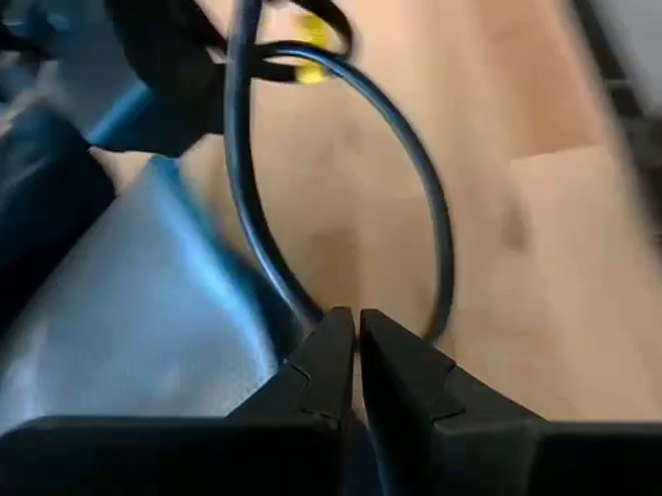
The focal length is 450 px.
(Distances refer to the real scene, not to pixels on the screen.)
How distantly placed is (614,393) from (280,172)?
0.711 feet

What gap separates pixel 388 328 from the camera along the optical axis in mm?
93

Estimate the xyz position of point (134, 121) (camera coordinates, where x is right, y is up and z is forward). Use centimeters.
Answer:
(-6.6, 4.2, 14.7)

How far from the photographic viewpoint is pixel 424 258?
24.3cm

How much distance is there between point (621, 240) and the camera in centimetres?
22.1

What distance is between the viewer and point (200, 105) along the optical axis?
157 mm

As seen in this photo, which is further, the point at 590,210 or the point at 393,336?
the point at 590,210

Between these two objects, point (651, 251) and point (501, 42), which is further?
point (501, 42)

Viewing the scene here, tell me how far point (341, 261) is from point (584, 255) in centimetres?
12.3

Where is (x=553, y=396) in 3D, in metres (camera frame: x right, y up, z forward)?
(0.098, -0.066, 0.200)

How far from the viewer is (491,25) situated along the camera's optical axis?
302 mm

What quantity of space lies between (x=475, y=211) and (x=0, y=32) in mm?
225

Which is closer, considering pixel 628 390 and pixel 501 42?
pixel 628 390

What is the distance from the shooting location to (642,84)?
0.254 m

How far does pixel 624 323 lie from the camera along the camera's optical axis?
0.205 metres

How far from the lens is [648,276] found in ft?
0.691

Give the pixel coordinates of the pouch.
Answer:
(105, 360)

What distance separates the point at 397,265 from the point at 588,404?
0.108 m
